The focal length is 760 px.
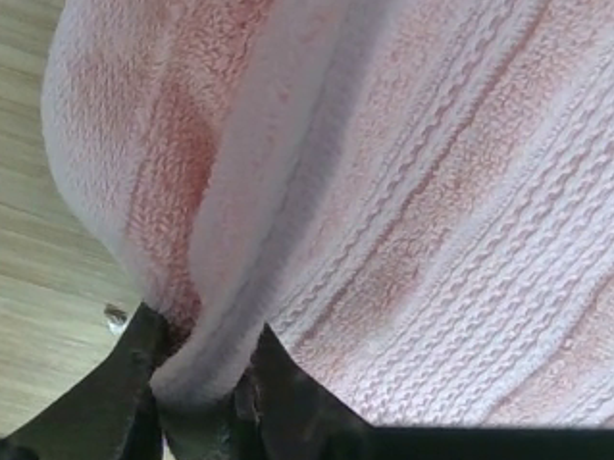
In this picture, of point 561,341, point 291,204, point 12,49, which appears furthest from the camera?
point 561,341

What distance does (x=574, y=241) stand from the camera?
0.483 feet

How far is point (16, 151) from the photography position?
0.414 ft

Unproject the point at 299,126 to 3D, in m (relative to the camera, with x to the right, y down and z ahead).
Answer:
(-0.002, -0.017, 0.127)

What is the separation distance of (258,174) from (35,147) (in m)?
0.039

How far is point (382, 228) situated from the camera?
0.141 meters

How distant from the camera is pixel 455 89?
0.125 m

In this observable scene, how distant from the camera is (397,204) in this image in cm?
13.8

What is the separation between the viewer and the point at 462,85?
12.5 centimetres

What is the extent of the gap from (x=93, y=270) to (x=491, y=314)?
0.079 metres

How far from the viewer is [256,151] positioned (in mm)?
129

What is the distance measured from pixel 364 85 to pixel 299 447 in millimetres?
65

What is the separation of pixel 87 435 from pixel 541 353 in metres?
0.110

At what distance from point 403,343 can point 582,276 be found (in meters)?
0.037

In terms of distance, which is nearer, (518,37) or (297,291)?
(518,37)

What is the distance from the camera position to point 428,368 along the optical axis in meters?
0.164

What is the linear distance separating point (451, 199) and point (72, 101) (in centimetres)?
6.8

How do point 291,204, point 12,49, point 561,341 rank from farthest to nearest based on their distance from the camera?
point 561,341
point 291,204
point 12,49

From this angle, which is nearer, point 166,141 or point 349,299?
point 166,141

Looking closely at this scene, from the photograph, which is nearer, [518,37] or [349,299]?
[518,37]

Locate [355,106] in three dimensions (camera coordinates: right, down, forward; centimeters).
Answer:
(0.8, -2.0, 12.6)

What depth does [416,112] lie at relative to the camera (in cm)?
12.8

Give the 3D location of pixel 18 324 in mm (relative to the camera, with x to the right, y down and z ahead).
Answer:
(-59, 19, 150)
